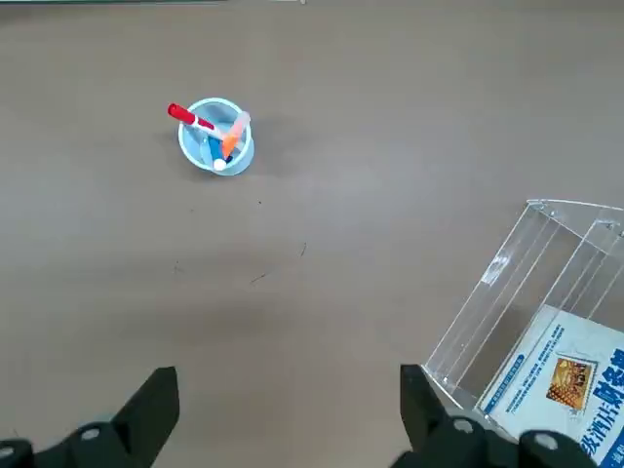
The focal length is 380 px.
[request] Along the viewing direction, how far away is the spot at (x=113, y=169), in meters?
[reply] 0.563m.
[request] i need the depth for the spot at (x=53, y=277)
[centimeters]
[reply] The depth is 56.7cm.
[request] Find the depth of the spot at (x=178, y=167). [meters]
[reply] Its depth is about 0.567m.
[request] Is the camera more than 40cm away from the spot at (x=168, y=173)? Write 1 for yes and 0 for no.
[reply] 1
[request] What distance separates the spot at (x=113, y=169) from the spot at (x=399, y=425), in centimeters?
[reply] Around 59.7cm, point to point.
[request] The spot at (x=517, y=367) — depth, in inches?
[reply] It's about 19.7in away.
